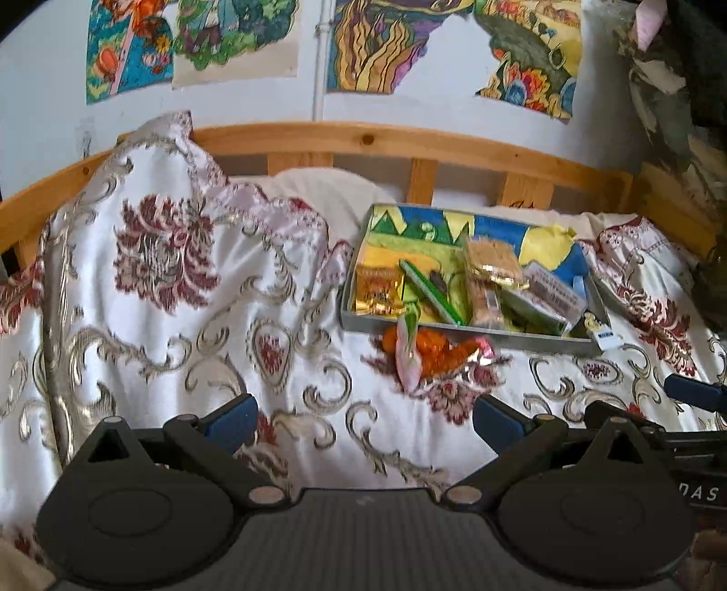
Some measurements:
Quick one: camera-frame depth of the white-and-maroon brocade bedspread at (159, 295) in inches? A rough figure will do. 12 inches.
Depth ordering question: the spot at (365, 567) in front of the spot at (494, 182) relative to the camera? Yes.
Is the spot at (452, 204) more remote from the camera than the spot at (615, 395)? Yes.
